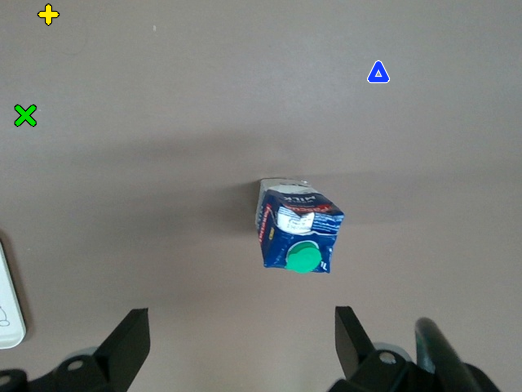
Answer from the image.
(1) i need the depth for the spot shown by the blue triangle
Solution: ~45.1 cm
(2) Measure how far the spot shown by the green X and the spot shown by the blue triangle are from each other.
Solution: ~51.4 cm
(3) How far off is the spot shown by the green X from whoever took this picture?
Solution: ~45.3 cm
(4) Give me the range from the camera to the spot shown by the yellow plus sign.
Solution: ~42.0 cm
